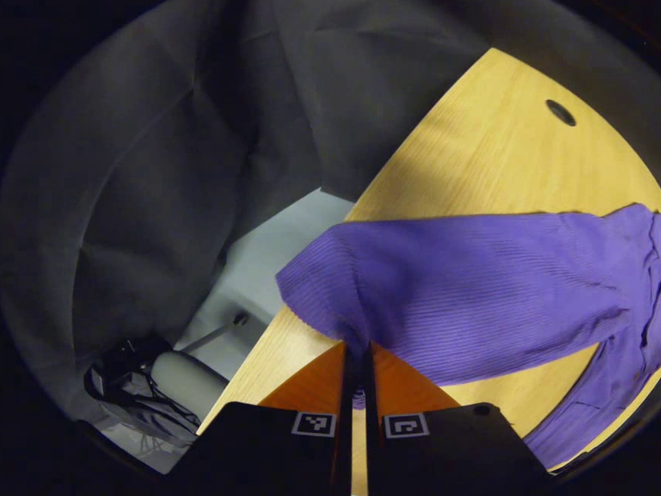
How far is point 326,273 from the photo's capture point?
140mm

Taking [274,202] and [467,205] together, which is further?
[274,202]

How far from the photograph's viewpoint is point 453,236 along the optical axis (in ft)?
0.473

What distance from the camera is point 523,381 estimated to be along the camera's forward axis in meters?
0.126

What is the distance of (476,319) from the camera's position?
0.431ft

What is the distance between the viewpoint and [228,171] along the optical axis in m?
0.557

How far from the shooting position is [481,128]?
166mm

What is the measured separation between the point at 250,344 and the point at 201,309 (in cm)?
24.5

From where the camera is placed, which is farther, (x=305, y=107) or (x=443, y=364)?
(x=305, y=107)

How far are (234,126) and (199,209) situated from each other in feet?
0.774

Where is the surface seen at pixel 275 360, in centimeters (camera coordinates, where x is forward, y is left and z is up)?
(15.8, 4.1, -9.1)

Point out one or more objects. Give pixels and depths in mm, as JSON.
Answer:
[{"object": "wooden table", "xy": [504, 160], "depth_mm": 157}]

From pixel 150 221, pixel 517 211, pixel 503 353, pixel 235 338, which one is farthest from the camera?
pixel 235 338

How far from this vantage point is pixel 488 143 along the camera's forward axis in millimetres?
161

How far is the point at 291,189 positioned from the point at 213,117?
44.6 centimetres

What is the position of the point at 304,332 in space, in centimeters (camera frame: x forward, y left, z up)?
(15.8, 1.9, -6.5)

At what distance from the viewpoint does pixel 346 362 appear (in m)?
0.109

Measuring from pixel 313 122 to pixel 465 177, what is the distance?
1.919ft
